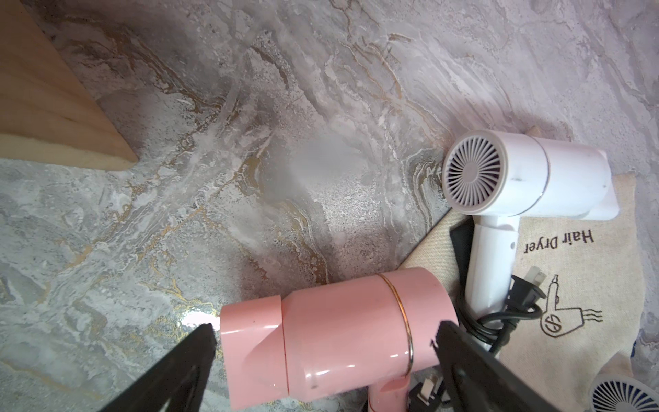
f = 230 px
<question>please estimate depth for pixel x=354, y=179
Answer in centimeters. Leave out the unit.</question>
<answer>20.6</answer>
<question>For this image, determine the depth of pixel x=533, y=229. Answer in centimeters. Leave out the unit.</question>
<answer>24.7</answer>
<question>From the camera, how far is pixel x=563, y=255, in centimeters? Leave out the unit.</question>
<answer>25.9</answer>
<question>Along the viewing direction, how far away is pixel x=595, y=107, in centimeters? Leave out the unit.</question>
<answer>27.7</answer>
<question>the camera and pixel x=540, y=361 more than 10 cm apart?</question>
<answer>yes</answer>
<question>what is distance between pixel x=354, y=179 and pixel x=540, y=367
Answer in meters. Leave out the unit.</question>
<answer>0.278</answer>
